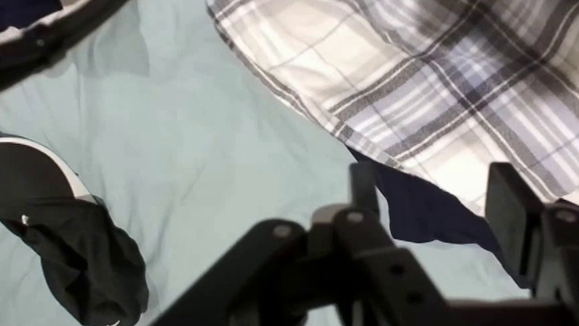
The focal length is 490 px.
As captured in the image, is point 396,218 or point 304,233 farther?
point 396,218

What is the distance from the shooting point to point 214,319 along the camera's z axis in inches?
3.64

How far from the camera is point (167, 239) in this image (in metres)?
0.59

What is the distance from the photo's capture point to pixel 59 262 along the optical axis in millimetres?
639

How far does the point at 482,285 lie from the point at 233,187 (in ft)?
0.87

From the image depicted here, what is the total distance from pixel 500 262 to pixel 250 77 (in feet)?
0.92

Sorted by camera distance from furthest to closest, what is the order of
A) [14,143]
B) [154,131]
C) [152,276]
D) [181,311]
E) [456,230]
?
[152,276], [14,143], [154,131], [456,230], [181,311]

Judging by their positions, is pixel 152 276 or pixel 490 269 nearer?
pixel 490 269

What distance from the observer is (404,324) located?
0.08m

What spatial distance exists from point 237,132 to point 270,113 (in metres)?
0.04

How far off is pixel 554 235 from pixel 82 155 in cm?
55.7

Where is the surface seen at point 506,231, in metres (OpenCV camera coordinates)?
(0.067, 0.021, 0.144)

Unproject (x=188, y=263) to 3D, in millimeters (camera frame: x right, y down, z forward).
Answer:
(-117, 117, 596)

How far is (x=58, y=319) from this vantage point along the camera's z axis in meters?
0.76

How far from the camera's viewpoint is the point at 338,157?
44.6 centimetres

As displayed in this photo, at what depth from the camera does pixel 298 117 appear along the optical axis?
1.460 feet

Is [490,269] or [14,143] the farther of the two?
[14,143]

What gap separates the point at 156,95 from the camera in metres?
0.50

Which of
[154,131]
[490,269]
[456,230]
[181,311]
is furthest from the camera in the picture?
[154,131]

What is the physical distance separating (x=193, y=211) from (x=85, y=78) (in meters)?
0.18

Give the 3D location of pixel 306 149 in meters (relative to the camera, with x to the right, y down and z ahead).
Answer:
(0.016, -0.013, 0.459)

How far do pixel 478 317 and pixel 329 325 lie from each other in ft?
1.58

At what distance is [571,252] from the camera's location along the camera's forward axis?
0.10 meters
